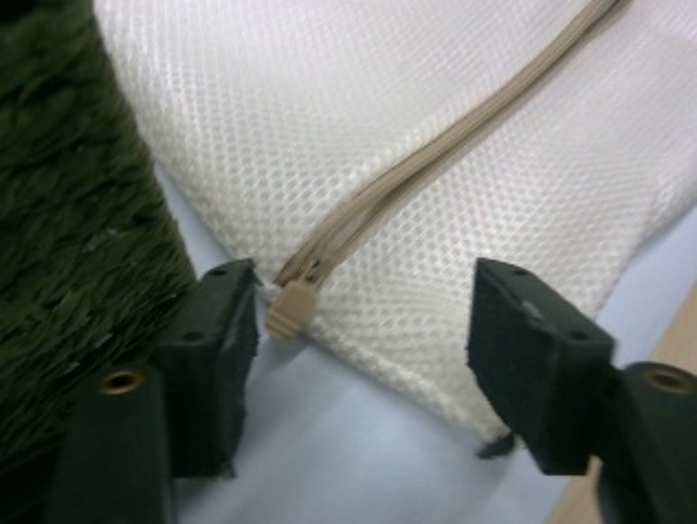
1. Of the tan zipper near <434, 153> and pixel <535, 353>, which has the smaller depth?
pixel <535, 353>
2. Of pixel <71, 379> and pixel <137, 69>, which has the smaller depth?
pixel <71, 379>
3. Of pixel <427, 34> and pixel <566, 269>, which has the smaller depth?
pixel <566, 269>
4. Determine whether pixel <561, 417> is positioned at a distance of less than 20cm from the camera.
Yes
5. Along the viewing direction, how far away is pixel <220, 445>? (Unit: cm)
7.0
